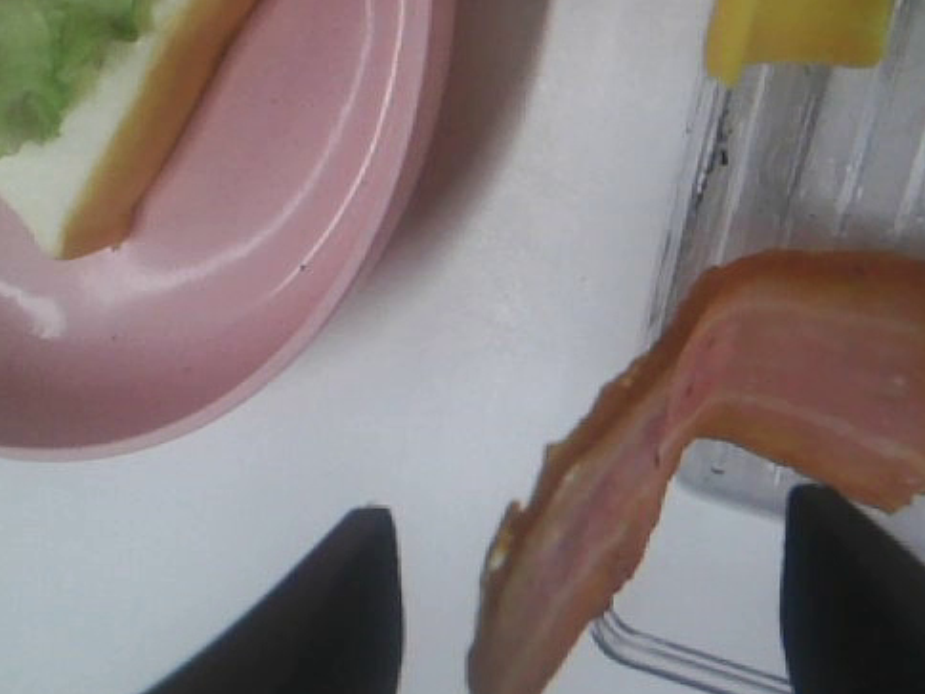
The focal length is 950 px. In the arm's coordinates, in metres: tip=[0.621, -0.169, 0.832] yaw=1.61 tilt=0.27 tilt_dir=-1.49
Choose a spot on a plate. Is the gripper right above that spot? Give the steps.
Plate: at (104, 352)
Going straight down, the gripper lands at: (574, 565)
Offset right in the image ≈ -0.129 m
Offset up in the image ≈ -0.017 m, after correcting for the viewing angle (in raw pixels, the point is above the landing spot)
Image right, in the arm's axes = (cos(yaw), sin(yaw)) = (cos(1.61), sin(1.61)) = (-0.039, 0.999)
Image up, in the arm's axes = (-sin(yaw), cos(yaw)) = (-0.999, -0.039)
Move = offset right × image right + offset up × image up = -0.129 × (-0.039, 0.999) + (-0.017) × (-0.999, -0.039) = (0.022, -0.128) m
Goal = tip + move = (0.621, -0.169) + (0.022, -0.128) = (0.643, -0.297) m
Distance to move = √(0.022² + (-0.128)²) = 0.130 m
Lined up (within 0.02 m)? 0.130 ≥ 0.02, so no
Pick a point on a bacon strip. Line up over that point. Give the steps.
Bacon strip: at (830, 362)
Going straight down, the gripper lands at: (574, 565)
Offset right in the image ≈ 0.030 m
Offset up in the image ≈ 0.004 m
Image right, in the arm's axes = (cos(yaw), sin(yaw)) = (cos(1.61), sin(1.61)) = (-0.039, 0.999)
Image up, in the arm's axes = (-sin(yaw), cos(yaw)) = (-0.999, -0.039)
Move = offset right × image right + offset up × image up = 0.030 × (-0.039, 0.999) + 0.004 × (-0.999, -0.039) = (-0.005, 0.030) m
Goal = tip + move = (0.621, -0.169) + (-0.005, 0.030) = (0.616, -0.139) m
Distance to move = √((-0.005)² + 0.030²) = 0.030 m
Lined up already (within 0.02 m)? 0.030 ≥ 0.02, so no
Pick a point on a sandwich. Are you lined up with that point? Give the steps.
Sandwich: at (107, 2)
Going straight down, the gripper lands at: (574, 565)
Offset right in the image ≈ -0.106 m
Offset up in the image ≈ 0.060 m
Image right, in the arm's axes = (cos(yaw), sin(yaw)) = (cos(1.61), sin(1.61)) = (-0.039, 0.999)
Image up, in the arm's axes = (-sin(yaw), cos(yaw)) = (-0.999, -0.039)
Move = offset right × image right + offset up × image up = -0.106 × (-0.039, 0.999) + 0.060 × (-0.999, -0.039) = (-0.056, -0.108) m
Goal = tip + move = (0.621, -0.169) + (-0.056, -0.108) = (0.565, -0.277) m
Distance to move = √((-0.056)² + (-0.108)²) = 0.122 m
Lined up (within 0.02 m)? 0.122 ≥ 0.02, so no
